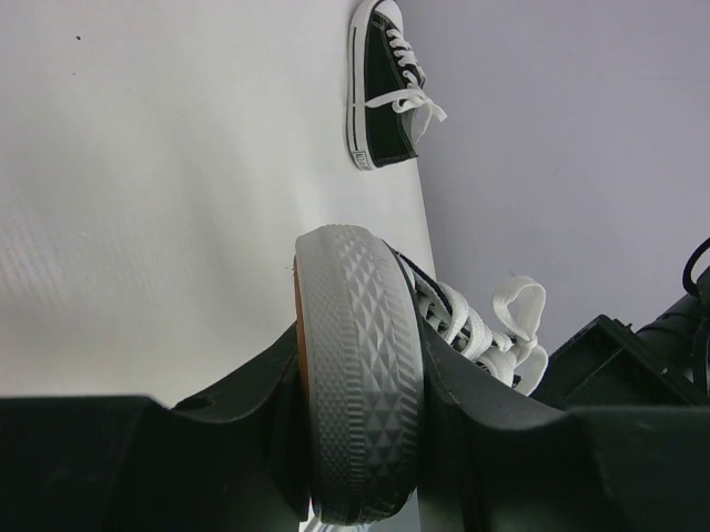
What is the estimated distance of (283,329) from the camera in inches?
15.55

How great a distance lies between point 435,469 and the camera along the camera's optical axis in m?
0.091

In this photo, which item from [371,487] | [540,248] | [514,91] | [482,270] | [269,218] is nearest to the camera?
[371,487]

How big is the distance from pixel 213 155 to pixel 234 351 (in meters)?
0.154

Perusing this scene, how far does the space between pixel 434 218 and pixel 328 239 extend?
2.405 feet

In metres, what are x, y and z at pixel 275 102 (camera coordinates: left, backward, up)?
(0.080, -0.408, 0.155)

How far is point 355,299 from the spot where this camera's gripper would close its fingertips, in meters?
0.054

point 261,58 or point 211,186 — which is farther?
point 261,58

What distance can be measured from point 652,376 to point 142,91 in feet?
1.230

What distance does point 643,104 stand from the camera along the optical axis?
2.082 ft

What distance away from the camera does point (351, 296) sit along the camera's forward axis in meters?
0.097

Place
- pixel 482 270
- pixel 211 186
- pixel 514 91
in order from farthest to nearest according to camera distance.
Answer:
pixel 482 270 > pixel 514 91 > pixel 211 186

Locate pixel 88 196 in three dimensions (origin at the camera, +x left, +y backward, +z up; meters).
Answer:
(0.156, -0.246, 0.040)

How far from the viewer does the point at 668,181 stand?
25.31 inches

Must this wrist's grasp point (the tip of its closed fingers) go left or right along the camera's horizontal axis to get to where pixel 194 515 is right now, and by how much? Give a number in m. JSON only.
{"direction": "left", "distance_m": 0.021}

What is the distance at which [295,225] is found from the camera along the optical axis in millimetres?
423

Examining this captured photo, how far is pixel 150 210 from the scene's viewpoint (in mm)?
282

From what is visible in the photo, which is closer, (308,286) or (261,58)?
(308,286)

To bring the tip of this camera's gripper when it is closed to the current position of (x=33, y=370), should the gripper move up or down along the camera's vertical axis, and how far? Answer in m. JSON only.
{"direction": "down", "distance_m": 0.033}

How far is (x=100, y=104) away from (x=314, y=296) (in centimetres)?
23.7

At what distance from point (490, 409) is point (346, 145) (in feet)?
1.608

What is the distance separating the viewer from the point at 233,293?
34.4 centimetres

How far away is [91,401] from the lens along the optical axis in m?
0.034

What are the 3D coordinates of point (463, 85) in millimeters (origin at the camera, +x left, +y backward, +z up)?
(-175, -735, 309)

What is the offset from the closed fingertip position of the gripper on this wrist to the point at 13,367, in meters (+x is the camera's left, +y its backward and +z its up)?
(0.170, -0.060, -0.030)

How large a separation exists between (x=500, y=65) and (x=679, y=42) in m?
0.240
